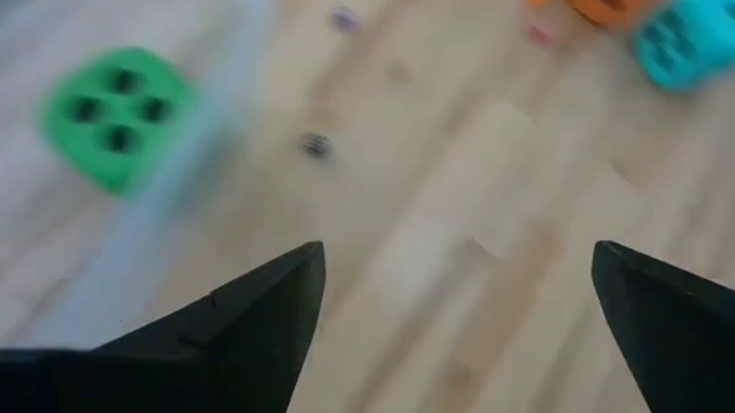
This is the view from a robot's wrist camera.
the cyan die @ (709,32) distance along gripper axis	30.8 centimeters
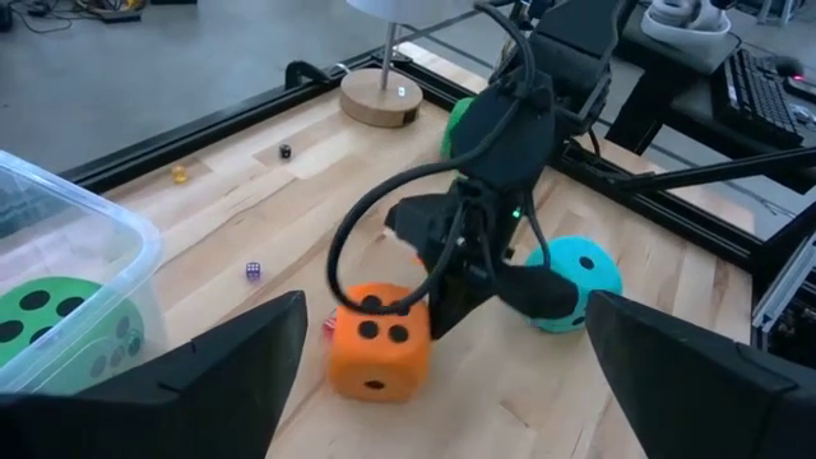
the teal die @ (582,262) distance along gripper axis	30.8 centimeters
